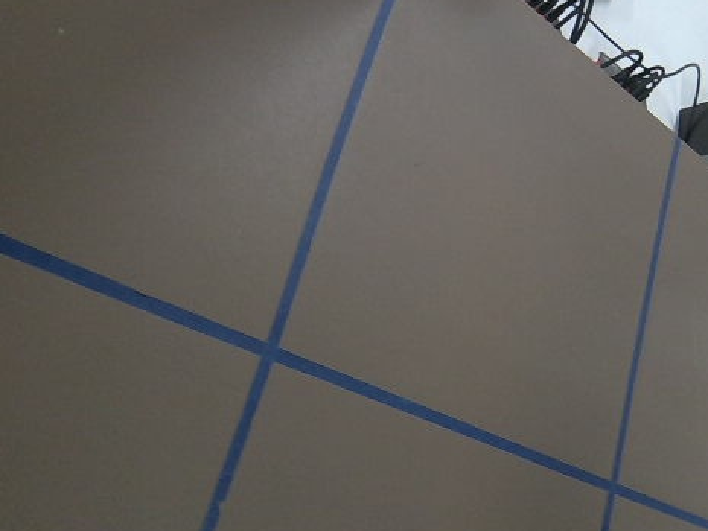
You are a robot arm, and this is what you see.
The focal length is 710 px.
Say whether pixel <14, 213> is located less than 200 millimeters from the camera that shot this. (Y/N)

N.

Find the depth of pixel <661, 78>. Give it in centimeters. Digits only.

86.9

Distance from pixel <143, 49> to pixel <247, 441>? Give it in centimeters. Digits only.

26.9

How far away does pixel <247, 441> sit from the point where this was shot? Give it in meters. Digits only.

0.486

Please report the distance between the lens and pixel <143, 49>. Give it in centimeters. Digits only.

46.3

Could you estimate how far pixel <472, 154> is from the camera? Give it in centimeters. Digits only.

61.4

